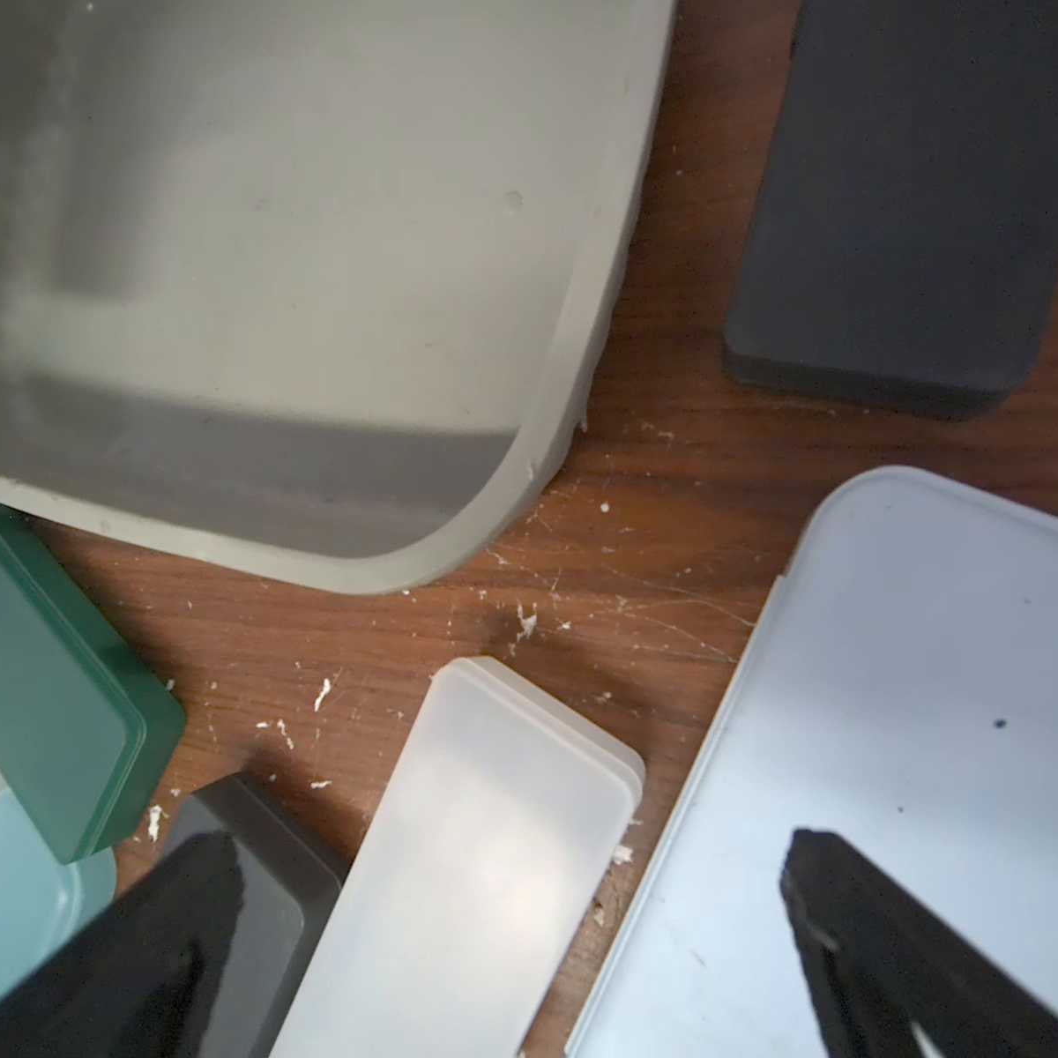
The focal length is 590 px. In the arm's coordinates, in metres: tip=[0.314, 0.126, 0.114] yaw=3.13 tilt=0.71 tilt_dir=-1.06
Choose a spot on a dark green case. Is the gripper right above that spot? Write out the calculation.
Dark green case: at (26, 677)
Spot straight below the gripper: (590, 766)
Offset right in the picture ≈ -0.250 m
Offset up in the picture ≈ 0.012 m
Picture right, in the arm's axes = (cos(yaw), sin(yaw)) = (cos(3.13), sin(3.13)) = (-1.000, 0.012)
Picture up, in the arm's axes = (-sin(yaw), cos(yaw)) = (-0.012, -1.000)
Move = offset right × picture right + offset up × picture up = -0.250 × (-1.000, 0.012) + 0.012 × (-0.012, -1.000) = (0.250, -0.015) m
Goal = tip + move = (0.314, 0.126) + (0.250, -0.015) = (0.564, 0.111) m
Length of the move = √(0.250² + (-0.015)²) = 0.250 m
Lined up (within 0.02 m)? 0.250 ≥ 0.02, so no
